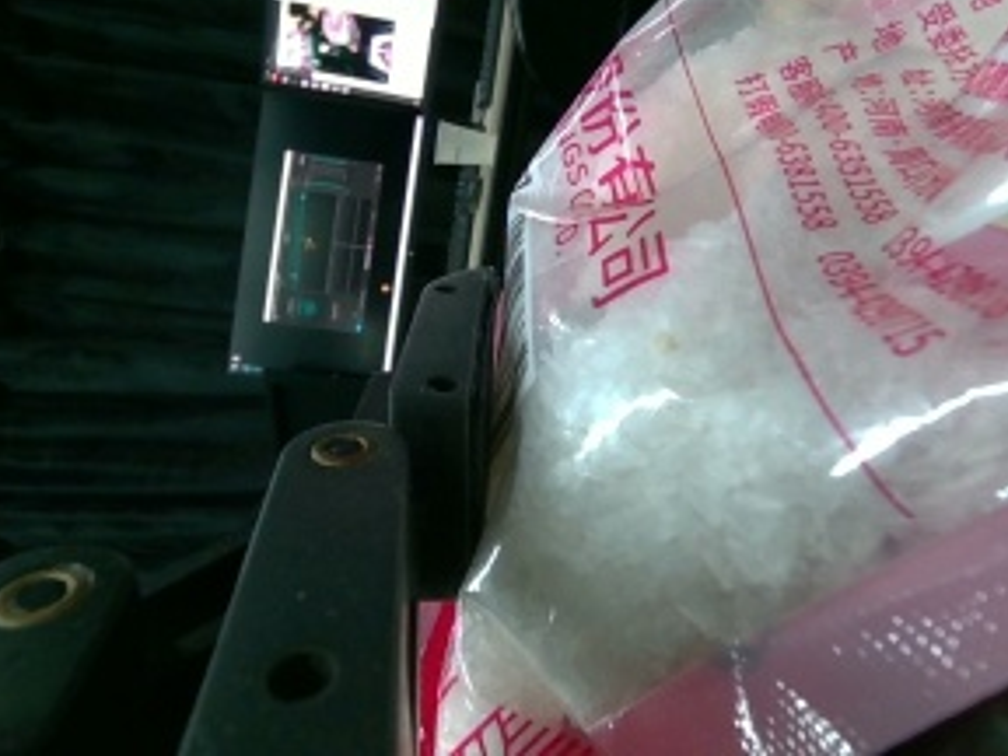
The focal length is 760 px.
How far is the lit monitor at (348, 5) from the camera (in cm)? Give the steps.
Physical span ~ 35.5 cm
Endpoints: (275, 1), (436, 11)
Apparent span = sqrt((436 - 275)**2 + (11 - 1)**2) = 161 px
Distance = focal length * physical span / apparent span = 760 * 35.5 / 161 = 167.6 cm
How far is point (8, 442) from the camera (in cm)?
209.3
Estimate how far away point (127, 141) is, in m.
1.974
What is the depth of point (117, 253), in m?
2.020
